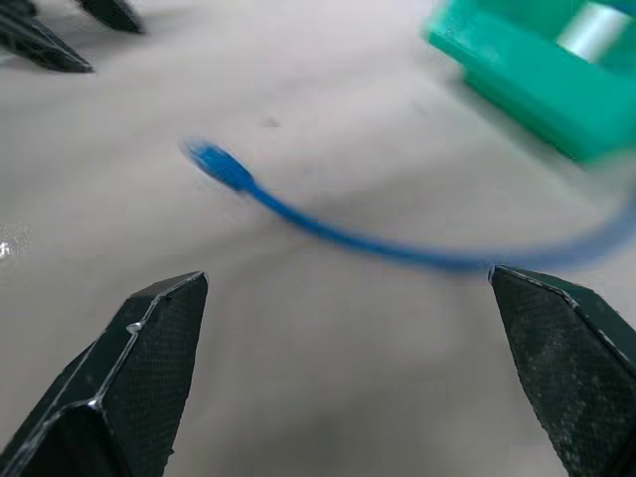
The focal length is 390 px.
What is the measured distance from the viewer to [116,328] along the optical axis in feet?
0.222

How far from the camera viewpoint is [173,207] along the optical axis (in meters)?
0.145

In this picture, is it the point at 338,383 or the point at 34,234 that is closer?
the point at 338,383

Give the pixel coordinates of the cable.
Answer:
(329, 230)

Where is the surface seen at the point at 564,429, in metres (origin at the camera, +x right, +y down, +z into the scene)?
(0.045, 0.034, 0.070)

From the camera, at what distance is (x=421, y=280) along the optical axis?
0.404 ft

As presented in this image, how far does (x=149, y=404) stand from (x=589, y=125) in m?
0.177

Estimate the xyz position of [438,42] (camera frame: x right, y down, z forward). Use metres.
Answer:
(0.066, -0.103, 0.203)

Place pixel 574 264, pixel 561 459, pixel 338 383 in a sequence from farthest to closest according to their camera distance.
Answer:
pixel 574 264 → pixel 338 383 → pixel 561 459

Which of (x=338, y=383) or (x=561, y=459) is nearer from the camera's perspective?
(x=561, y=459)

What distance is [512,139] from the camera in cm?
17.9

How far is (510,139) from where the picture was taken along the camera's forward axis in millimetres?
179

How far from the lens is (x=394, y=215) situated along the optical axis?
0.145 metres

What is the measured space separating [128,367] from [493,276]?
0.084m

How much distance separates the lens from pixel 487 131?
0.599ft

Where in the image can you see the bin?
(526, 69)

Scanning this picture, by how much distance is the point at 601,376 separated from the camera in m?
0.062

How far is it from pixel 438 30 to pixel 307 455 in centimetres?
20.3

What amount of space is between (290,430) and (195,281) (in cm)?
4.0
